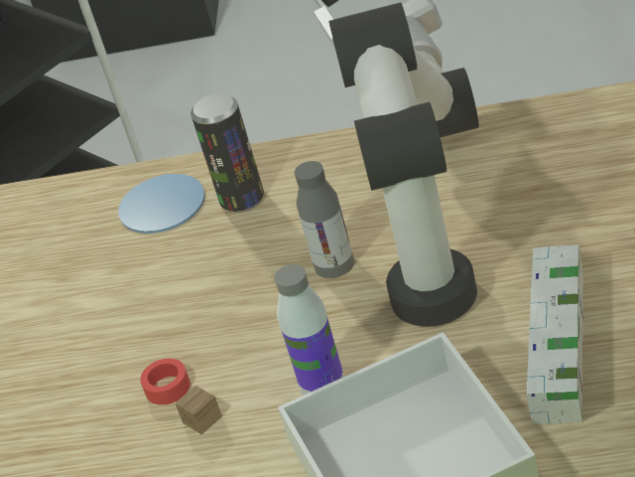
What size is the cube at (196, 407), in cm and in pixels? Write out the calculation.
Physical size ≈ 3.9 cm
Edges: (185, 395), (212, 424)
Apparent size = √((212 − 185)² + (424 − 395)²) = 40 px
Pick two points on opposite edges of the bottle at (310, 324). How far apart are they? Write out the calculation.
Physical size ≈ 4.4 cm
Edges: (283, 333), (327, 320)
Apparent size = √((327 − 283)² + (333 − 320)²) = 46 px
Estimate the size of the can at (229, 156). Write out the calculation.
Physical size ≈ 13.9 cm
Edges: (210, 96), (247, 210)
Apparent size = √((247 − 210)² + (210 − 96)²) = 120 px
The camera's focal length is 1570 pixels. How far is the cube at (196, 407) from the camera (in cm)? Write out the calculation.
Depth = focal length × physical size / apparent size = 1570 × 3.9 / 40 = 153.1 cm
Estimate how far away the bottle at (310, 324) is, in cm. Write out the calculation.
Depth = focal length × physical size / apparent size = 1570 × 4.4 / 46 = 150.2 cm
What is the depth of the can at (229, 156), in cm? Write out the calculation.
Depth = focal length × physical size / apparent size = 1570 × 13.9 / 120 = 181.9 cm
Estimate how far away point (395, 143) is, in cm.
144.8
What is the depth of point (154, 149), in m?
3.193
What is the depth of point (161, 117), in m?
3.276
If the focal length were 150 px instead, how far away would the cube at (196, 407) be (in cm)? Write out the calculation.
Depth = focal length × physical size / apparent size = 150 × 3.9 / 40 = 14.6 cm
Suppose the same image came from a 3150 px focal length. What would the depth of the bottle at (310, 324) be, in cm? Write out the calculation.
Depth = focal length × physical size / apparent size = 3150 × 4.4 / 46 = 301.3 cm
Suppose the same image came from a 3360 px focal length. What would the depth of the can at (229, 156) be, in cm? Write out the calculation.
Depth = focal length × physical size / apparent size = 3360 × 13.9 / 120 = 389.2 cm
